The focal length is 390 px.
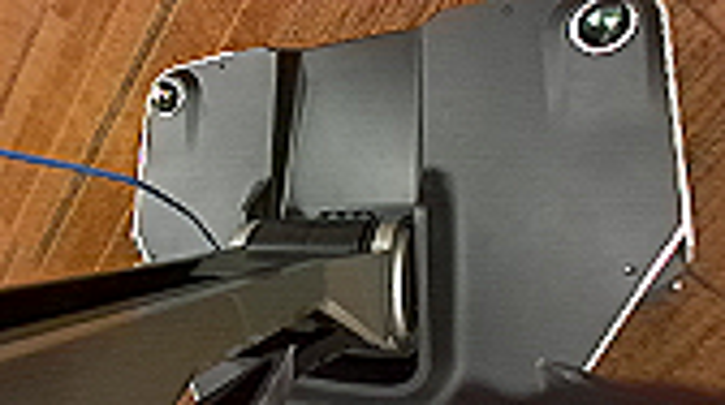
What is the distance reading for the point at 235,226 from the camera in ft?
1.619

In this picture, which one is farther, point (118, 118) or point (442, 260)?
point (118, 118)

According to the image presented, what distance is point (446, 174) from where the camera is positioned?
16.16 inches

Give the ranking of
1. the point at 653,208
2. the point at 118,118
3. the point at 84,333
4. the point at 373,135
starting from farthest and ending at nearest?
the point at 118,118, the point at 373,135, the point at 653,208, the point at 84,333

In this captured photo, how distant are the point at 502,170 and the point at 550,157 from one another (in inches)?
1.83

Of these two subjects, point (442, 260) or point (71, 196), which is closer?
point (442, 260)

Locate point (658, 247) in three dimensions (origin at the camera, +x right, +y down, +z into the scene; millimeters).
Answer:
(265, 41, 349)

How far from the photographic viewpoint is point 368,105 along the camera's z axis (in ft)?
1.617

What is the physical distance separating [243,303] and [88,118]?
109.4cm

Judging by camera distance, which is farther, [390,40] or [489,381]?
[390,40]

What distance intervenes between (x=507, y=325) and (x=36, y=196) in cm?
125.2

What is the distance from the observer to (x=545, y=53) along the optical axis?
0.395m

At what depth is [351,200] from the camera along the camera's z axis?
0.472m

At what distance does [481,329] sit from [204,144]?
0.415m

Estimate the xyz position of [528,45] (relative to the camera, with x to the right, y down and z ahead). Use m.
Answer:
(0.172, -0.163, 0.403)

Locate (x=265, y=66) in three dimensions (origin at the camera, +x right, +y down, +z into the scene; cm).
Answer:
(-12.6, -17.8, 50.9)

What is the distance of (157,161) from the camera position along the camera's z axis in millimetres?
557

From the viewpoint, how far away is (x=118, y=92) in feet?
3.210

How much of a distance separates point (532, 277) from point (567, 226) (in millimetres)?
60

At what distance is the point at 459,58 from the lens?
1.395ft

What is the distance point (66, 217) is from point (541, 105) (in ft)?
3.811

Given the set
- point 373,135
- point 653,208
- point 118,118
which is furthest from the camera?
point 118,118

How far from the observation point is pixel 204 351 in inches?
6.05
